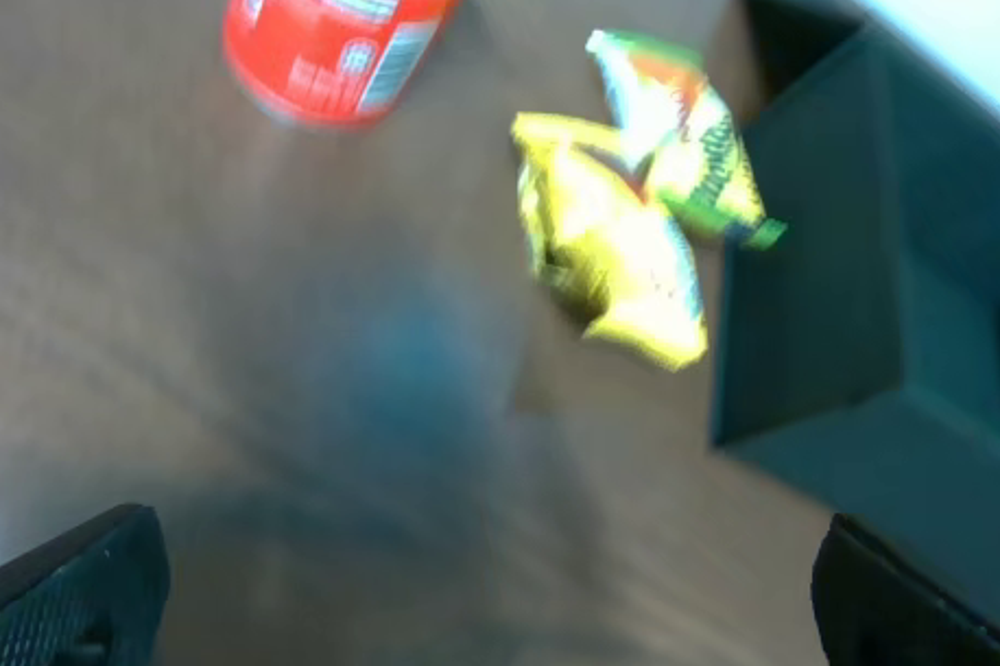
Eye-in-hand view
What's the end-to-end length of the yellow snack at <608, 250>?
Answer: Best guess, 11.5 cm.
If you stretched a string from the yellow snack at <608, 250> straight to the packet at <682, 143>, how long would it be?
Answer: About 7.6 cm apart.
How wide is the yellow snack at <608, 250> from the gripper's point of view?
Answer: 4.9 cm, roughly.
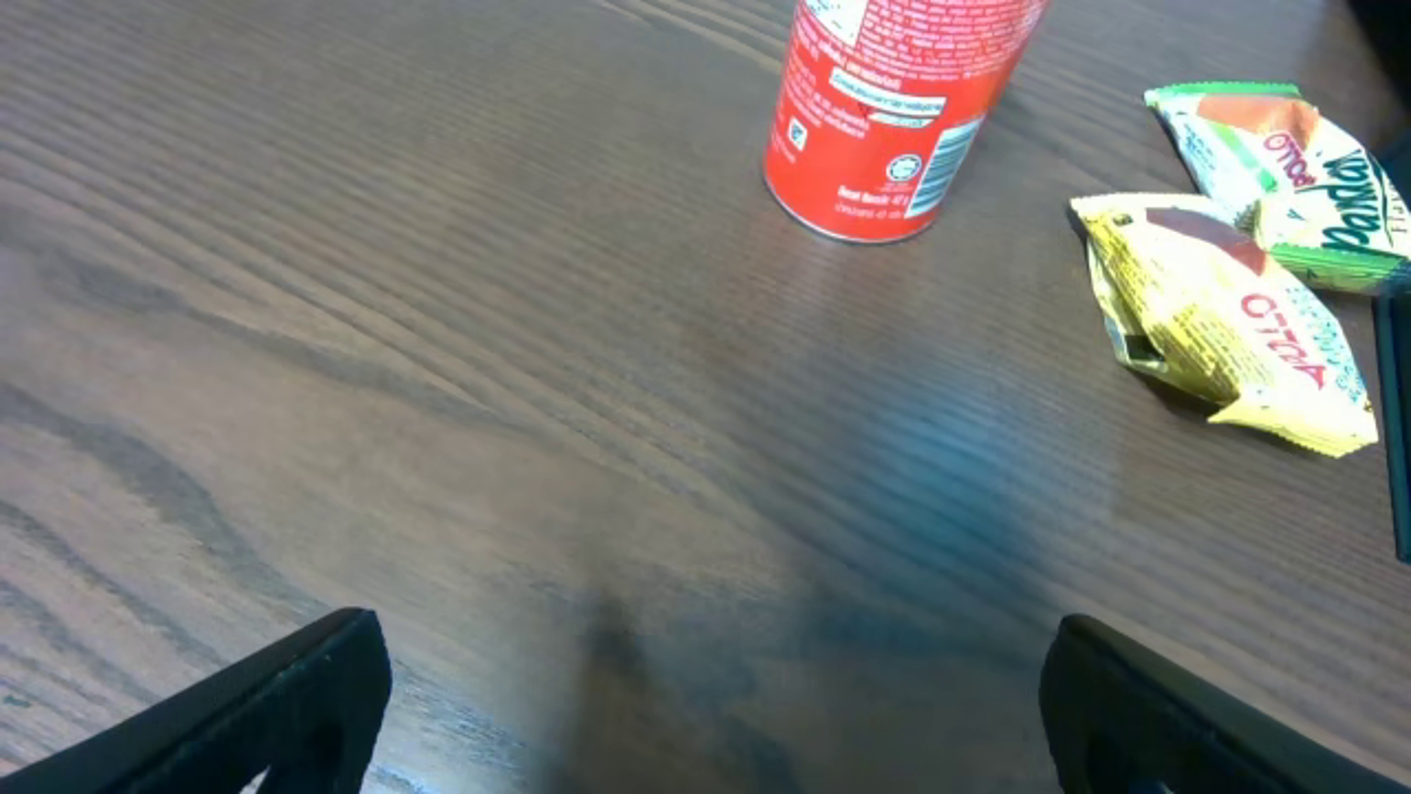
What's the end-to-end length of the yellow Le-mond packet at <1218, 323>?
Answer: Best guess, 11.3 cm.
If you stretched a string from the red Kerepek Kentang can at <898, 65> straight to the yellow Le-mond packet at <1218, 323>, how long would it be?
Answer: About 12.1 cm apart.
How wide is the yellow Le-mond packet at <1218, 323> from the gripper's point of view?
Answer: 4.5 cm, roughly.
